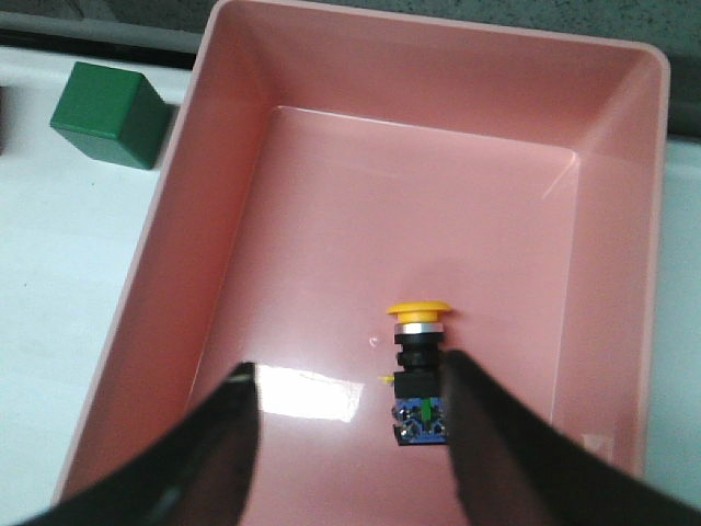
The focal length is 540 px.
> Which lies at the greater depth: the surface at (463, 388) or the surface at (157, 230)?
surface at (157, 230)
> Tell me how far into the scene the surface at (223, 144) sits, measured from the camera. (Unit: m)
0.320
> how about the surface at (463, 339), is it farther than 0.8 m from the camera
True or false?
false
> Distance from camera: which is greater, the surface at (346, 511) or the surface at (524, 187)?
surface at (524, 187)
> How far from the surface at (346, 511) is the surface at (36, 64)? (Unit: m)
0.391
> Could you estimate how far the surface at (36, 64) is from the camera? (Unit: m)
0.416
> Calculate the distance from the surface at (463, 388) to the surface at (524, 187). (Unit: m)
0.272
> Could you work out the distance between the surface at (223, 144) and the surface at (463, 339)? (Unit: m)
0.188
